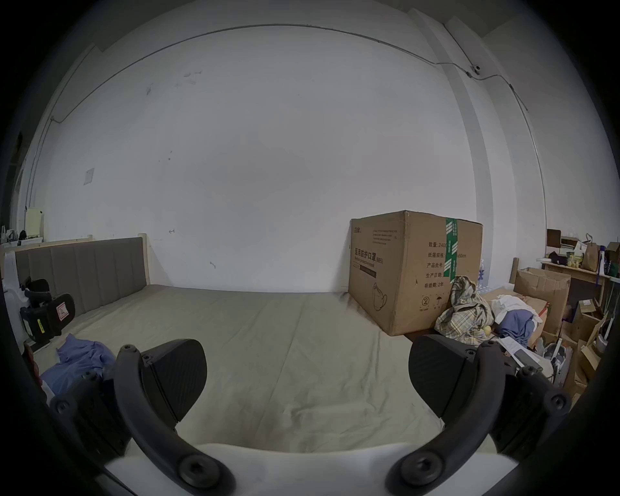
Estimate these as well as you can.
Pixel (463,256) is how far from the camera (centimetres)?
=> Approximately 65.3cm.
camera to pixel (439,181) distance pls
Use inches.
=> About 49.8in.
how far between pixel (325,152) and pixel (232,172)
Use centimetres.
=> I get 64.3cm.
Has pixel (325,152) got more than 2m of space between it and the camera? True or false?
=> false
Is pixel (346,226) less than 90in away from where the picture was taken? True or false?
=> true
